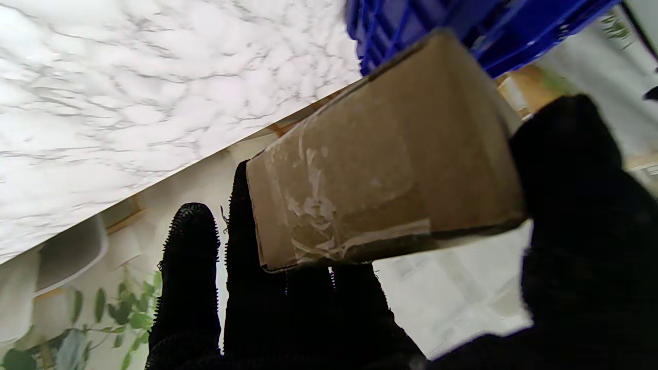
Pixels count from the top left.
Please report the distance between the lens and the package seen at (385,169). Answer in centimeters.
about 6.4 cm
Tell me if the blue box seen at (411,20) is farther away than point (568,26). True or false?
false
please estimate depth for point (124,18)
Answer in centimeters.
about 19.9 cm
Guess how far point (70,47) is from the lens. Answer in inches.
about 7.8 in
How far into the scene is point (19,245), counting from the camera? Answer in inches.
about 17.1 in
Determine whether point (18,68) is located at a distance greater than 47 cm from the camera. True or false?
false
